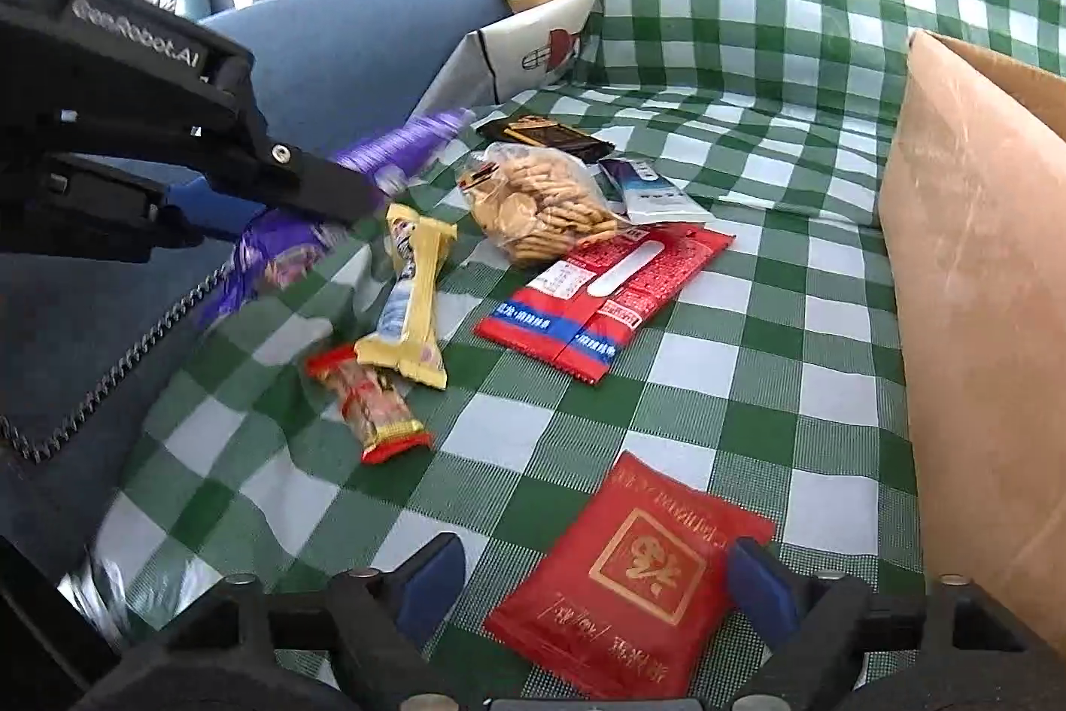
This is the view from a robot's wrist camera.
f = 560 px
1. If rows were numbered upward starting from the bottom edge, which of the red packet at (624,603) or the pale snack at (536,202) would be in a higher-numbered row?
the pale snack
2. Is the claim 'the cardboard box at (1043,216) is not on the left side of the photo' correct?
yes
